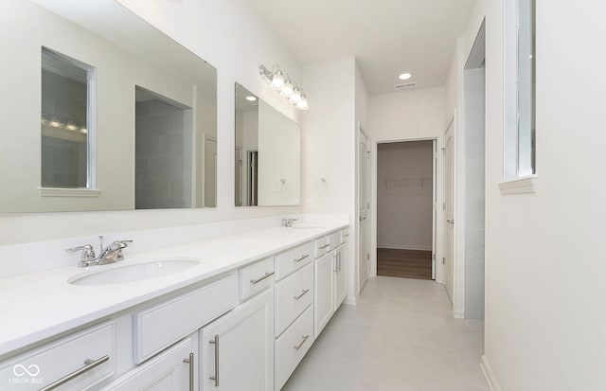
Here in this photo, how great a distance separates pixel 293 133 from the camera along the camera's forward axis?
10.1ft

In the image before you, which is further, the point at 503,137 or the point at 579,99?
the point at 503,137

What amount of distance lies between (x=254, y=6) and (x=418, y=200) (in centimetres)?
528

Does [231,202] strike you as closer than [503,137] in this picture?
No

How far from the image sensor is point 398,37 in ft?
8.89

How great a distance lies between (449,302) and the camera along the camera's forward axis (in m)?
3.11

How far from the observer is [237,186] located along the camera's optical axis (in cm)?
209

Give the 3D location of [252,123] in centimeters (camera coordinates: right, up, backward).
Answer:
(-40, 58, -229)

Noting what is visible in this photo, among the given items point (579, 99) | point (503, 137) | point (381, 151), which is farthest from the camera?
point (381, 151)

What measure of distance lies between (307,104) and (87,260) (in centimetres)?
256

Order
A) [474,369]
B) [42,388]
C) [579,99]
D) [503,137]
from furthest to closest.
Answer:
[474,369] → [503,137] → [579,99] → [42,388]

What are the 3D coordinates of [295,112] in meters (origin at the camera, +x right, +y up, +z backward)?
(-0.08, 0.91, -3.14)

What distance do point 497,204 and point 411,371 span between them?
1.19 meters

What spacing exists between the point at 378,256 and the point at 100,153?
5.26m

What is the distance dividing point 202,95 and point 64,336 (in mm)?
1482

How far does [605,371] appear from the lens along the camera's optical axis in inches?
29.4

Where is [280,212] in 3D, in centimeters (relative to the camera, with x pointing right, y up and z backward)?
(-22, -17, -278)

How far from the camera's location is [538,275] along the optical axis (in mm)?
1130

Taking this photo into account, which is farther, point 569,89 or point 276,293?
point 276,293

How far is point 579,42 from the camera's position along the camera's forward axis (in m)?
0.86

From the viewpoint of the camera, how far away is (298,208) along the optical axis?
3150mm

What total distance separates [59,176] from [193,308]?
702 millimetres

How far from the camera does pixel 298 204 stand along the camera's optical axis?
312 cm
